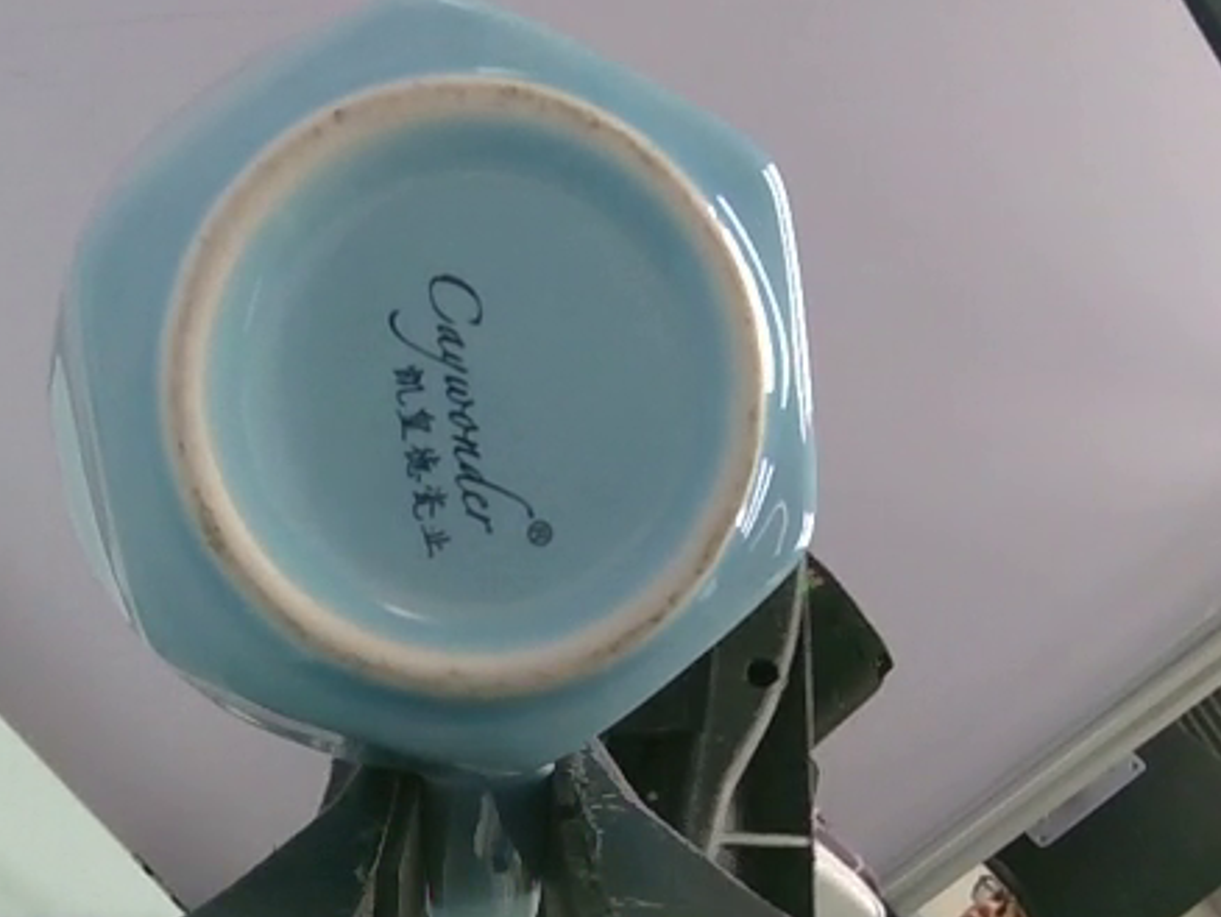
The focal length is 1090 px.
> From this photo, how wide is the blue mug at (x=430, y=402)?
(A) 13.6 centimeters
(B) 6.6 centimeters
(B)
> How far back from the lens is the blue mug at (x=430, y=402)?
(A) 5.0 centimeters
(B) 9.2 centimeters
(B)
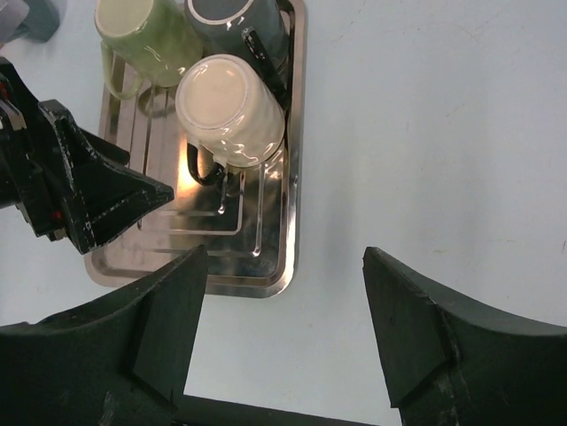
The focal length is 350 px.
> From this photo, how wide is the mug at (x=229, y=113)?
(A) 36.8 centimeters
(B) 8.7 centimeters
(C) 75.8 centimeters
(D) 17.9 centimeters
(B)
> How far back from the lens is the mug at (x=229, y=113)?
(A) 63.2 centimeters
(B) 43.7 centimeters
(C) 30.2 centimeters
(D) 20.9 centimeters
(C)
